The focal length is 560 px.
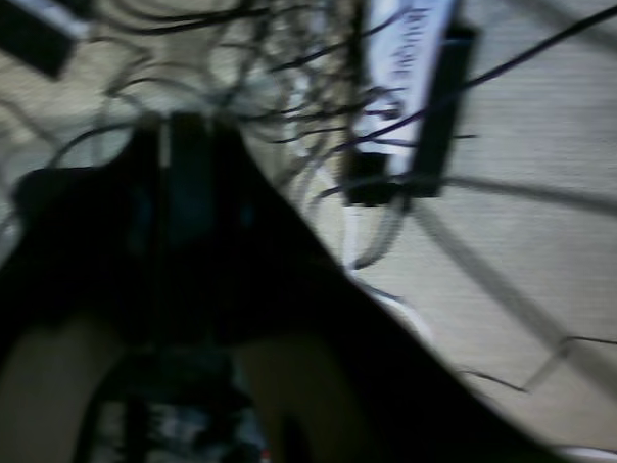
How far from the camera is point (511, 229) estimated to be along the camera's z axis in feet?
2.935

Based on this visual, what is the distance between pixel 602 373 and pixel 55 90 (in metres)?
0.983

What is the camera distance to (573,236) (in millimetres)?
913

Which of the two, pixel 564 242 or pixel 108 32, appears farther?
pixel 564 242

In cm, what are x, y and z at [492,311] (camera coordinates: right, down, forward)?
(28.2, 12.3, 98.7)

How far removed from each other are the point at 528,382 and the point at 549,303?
185 mm

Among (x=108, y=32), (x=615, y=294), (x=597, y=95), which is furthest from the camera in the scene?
(x=615, y=294)

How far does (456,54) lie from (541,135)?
25.8 centimetres

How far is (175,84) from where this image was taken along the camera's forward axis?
2.212 ft

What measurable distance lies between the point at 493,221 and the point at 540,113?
0.167 m

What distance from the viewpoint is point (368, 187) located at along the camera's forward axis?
708 millimetres

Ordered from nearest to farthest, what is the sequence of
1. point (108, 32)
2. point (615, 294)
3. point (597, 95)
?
point (108, 32), point (597, 95), point (615, 294)

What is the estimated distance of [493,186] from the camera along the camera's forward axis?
2.786ft

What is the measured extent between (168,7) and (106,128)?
0.600 feet

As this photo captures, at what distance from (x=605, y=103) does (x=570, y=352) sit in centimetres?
43.4

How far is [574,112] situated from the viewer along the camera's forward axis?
80.1 cm

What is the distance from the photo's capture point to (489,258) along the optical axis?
3.017 ft

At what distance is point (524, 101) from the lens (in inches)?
30.75

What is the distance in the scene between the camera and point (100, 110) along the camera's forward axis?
68.4 cm

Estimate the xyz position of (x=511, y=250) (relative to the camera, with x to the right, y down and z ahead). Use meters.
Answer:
(0.289, 0.025, 0.916)

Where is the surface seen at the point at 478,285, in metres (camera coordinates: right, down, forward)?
(0.254, 0.081, 0.956)
